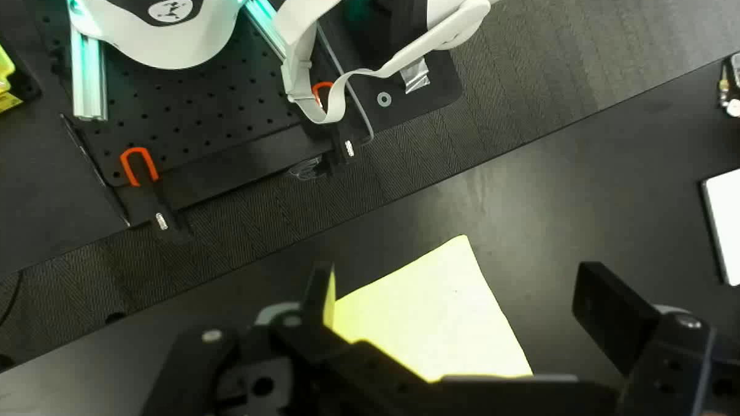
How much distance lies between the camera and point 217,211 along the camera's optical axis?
1290 millimetres

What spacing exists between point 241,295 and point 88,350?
0.210 m

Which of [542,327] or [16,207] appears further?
[542,327]

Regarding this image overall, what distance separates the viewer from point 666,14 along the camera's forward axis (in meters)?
1.641

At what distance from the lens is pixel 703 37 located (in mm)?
1677

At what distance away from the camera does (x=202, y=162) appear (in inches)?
20.62

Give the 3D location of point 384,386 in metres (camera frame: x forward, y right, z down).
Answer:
(0.084, 0.003, 0.034)

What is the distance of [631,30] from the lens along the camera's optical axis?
1.603m

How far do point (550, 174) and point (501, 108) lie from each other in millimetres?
728

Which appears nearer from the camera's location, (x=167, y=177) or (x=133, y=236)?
(x=167, y=177)

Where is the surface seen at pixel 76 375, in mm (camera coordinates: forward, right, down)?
(607, -396, 228)

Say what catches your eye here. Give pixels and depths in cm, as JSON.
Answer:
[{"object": "towel", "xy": [430, 309], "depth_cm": 73.8}, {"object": "laptop", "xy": [736, 224], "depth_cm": 87.7}]

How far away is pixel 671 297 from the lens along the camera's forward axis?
861 mm

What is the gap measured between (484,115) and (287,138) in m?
1.036

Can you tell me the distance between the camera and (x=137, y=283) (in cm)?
125.5

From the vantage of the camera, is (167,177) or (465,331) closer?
(167,177)

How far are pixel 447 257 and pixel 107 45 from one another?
55.1 cm

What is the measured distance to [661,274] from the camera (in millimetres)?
854
